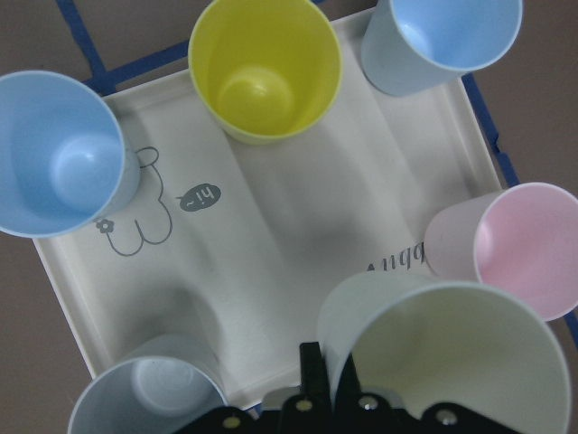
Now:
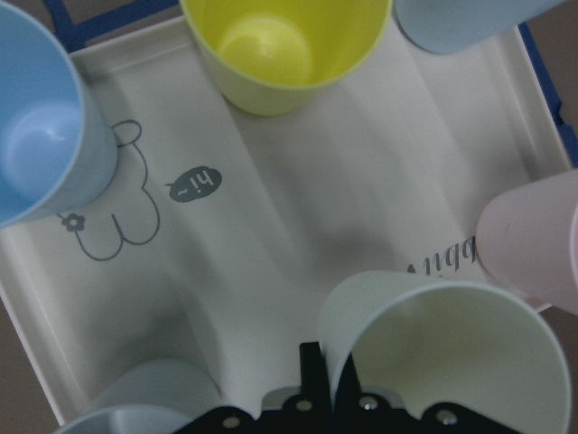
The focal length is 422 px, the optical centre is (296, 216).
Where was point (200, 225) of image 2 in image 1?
[204, 230]
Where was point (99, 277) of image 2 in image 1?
[124, 268]
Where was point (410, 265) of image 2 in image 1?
[370, 264]
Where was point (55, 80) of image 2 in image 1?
[95, 119]
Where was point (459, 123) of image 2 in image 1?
[412, 151]
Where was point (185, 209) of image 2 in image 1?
[192, 216]
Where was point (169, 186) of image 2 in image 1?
[179, 199]
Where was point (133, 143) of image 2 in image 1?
[152, 164]
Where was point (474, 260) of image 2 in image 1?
[423, 261]
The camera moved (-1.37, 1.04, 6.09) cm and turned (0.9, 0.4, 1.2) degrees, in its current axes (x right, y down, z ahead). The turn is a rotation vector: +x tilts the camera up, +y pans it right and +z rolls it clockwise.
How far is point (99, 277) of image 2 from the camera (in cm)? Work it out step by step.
Match in image 1: (124, 268)
Lens distortion: small
Corrected for the turn = (124, 268) rotated by (-0.9, -0.4, -1.2) degrees = (121, 279)
Disparity in x = 121 − 99 = 22 px
Pixels from centre = 121 − 296 = -175 px
Depth = (focal length × move right − pixels from centre × move ahead) ÷ disparity = (422 × (-1.37) − (-175) × 6.09) ÷ 22 = (-578.14 − (-1065.75)) ÷ 22 = 487.61 ÷ 22 = 22.2 cm
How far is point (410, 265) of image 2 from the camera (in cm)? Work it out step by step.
Match in image 1: (370, 264)
Lens distortion: small
Corrected for the turn = (370, 264) rotated by (-0.9, -0.4, -1.2) degrees = (368, 269)
Disparity in x = 368 − 410 = -42 px
Pixels from centre = 368 − 296 = 72 px
Depth = (focal length × move right − pixels from centre × move ahead) ÷ disparity = (422 × (-1.37) − 72 × 6.09) ÷ (-42) = (-578.14 − 438.48) ÷ (-42) = -1016.62 ÷ (-42) = 24.2 cm
